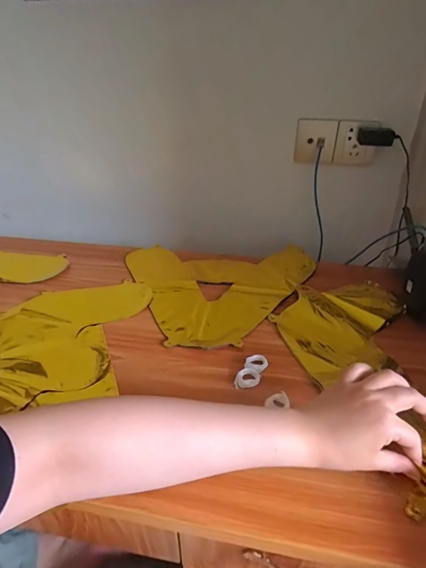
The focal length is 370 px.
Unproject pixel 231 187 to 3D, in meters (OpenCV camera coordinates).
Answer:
(0.047, -0.245, 0.929)

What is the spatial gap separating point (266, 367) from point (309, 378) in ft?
0.196

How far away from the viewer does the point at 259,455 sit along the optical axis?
0.348 metres

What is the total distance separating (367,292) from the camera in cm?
67.1

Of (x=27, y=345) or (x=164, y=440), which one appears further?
(x=27, y=345)

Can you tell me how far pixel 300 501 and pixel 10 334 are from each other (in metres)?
0.507

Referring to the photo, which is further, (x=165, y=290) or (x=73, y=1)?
(x=73, y=1)

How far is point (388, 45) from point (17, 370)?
1008mm

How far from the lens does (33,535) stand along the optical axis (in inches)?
21.38

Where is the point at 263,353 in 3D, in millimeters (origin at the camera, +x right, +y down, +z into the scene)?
(75, 102, 540)

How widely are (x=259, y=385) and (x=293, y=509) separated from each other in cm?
16.3

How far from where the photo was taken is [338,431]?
35.6 centimetres

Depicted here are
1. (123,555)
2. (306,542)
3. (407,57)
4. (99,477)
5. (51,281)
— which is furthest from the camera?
(407,57)

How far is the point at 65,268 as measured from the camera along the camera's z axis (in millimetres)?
794

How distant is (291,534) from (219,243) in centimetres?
79.2

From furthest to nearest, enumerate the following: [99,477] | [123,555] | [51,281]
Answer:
[51,281] → [123,555] → [99,477]

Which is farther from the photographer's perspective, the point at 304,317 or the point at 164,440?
the point at 304,317

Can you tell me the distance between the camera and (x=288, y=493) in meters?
0.373

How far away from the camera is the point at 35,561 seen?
1.760 feet

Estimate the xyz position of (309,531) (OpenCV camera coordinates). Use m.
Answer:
(0.092, 0.237, 0.351)

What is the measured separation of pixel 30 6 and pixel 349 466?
1.036 meters

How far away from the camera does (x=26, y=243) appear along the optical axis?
0.896 meters

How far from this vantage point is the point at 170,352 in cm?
55.4
